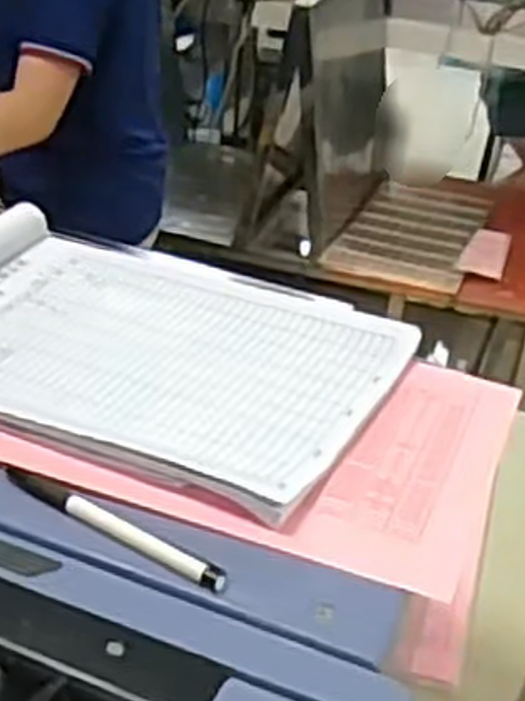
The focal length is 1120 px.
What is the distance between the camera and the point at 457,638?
0.808 metres

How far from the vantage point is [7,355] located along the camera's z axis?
0.673m

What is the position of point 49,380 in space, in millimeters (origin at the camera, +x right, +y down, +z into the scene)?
(-126, 18, 653)

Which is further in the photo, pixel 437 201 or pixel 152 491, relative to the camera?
pixel 437 201

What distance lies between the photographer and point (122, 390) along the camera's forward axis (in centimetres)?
64.7

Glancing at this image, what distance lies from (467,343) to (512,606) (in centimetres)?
201.6

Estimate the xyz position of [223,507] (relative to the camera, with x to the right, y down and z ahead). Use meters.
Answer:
(-0.020, 0.078, 0.550)

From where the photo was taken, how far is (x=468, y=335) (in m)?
2.893

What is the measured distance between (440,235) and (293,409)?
196.1cm

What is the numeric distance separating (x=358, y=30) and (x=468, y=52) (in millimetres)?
352

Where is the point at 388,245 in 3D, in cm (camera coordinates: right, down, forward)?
(27.2, -22.6, 249.5)

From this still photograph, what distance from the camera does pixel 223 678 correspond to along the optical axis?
46.3 cm

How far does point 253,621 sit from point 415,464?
160 mm

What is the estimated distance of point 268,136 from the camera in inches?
94.90

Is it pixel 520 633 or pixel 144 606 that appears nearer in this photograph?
pixel 144 606

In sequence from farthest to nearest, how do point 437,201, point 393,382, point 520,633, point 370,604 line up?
1. point 437,201
2. point 520,633
3. point 393,382
4. point 370,604

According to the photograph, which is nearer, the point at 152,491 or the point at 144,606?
the point at 144,606

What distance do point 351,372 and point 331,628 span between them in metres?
0.216

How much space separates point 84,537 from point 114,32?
124.8 cm

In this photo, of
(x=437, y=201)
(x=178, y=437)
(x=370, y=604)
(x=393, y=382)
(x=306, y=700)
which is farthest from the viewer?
(x=437, y=201)

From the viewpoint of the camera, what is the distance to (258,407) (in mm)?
642

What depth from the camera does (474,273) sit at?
237.7 centimetres

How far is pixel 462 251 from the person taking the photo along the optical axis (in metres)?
2.451
